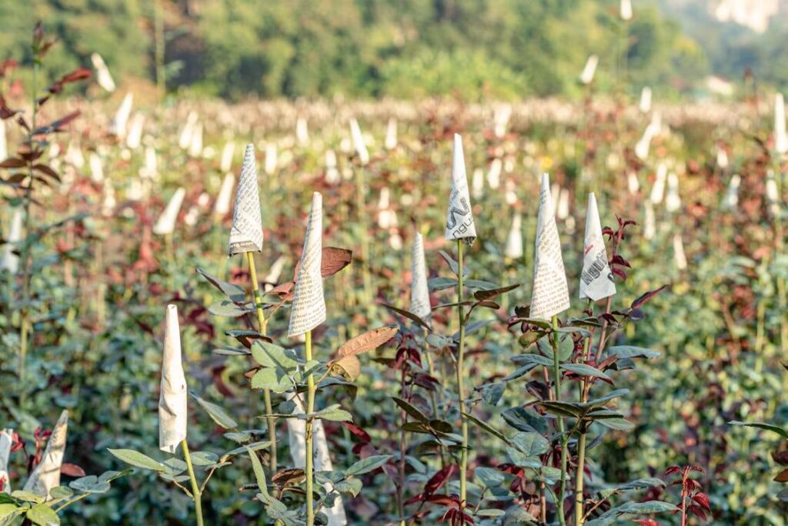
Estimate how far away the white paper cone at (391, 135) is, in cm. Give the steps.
Edge pixels: (393, 118), (389, 149)
Real size ≈ 15.1 cm
Size in pixels = sqrt((393 - 389)^2 + (149 - 118)^2) = 31 px
Focal length ≈ 980 px
Depth = focal length * real size / size in pixels = 980 * 15.1 / 31 = 477.4 cm
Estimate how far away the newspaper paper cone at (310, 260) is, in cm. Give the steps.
Edge pixels: (319, 192), (298, 337)
Real size ≈ 21.2 cm
Size in pixels = sqrt((319 - 298)^2 + (337 - 192)^2) = 147 px
Depth = focal length * real size / size in pixels = 980 * 21.2 / 147 = 141.3 cm
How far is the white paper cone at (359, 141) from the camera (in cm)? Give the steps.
Edge pixels: (350, 119), (366, 164)
Real size ≈ 18.3 cm
Size in pixels = sqrt((366 - 350)^2 + (164 - 119)^2) = 48 px
Depth = focal length * real size / size in pixels = 980 * 18.3 / 48 = 373.6 cm
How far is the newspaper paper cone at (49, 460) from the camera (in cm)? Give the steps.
Edge pixels: (68, 411), (27, 491)
Real size ≈ 15.1 cm
Size in pixels = sqrt((68 - 27)^2 + (491 - 411)^2) = 90 px
Depth = focal length * real size / size in pixels = 980 * 15.1 / 90 = 164.4 cm
